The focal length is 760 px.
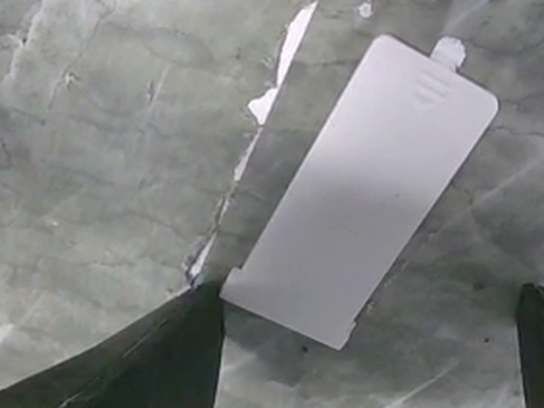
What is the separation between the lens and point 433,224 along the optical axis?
0.139 m

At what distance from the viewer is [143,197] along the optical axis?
0.145 m

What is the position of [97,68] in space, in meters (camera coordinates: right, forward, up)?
(-0.029, 0.134, 0.023)

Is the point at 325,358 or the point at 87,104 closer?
the point at 87,104

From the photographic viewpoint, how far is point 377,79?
0.127 metres

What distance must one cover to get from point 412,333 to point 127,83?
7.3cm

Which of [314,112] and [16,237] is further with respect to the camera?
[16,237]

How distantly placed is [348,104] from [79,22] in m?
0.046

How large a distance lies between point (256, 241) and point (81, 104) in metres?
0.039

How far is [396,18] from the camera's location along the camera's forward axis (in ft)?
0.397

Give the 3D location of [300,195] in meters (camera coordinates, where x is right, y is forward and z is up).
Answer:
(0.006, 0.140, 0.002)

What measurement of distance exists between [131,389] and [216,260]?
50 mm

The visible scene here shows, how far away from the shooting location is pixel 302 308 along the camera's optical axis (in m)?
0.153

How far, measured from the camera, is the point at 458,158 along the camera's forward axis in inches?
5.16

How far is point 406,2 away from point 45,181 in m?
0.074

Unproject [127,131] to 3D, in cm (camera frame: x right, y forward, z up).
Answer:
(-2.5, 13.9, 1.3)

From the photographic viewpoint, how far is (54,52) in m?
0.134

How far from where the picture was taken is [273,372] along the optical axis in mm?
163

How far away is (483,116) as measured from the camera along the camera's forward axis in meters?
0.126

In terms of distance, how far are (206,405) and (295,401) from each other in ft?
0.105

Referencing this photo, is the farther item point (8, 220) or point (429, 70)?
point (8, 220)
